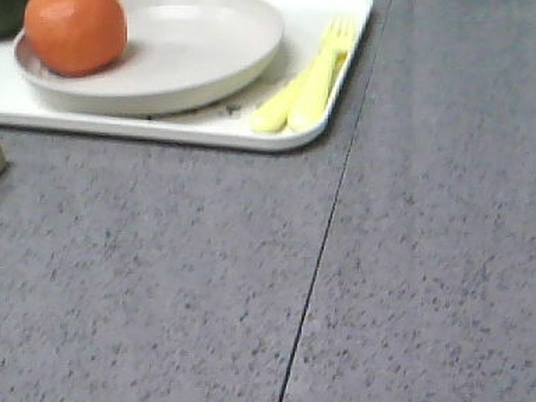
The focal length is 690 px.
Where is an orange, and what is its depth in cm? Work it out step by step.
Position in the image: (74, 20)
Endpoints: (32, 47), (119, 3)
Size in pixels = √((119 - 32)² + (47 - 3)²) = 97 px
Actual size ≈ 7.1 cm
Distance from the camera = focal length · actual size / size in pixels = 690 · 7.1 / 97 = 50.5 cm
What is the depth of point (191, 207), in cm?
39.8
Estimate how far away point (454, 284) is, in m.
0.341
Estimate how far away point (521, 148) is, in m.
0.439
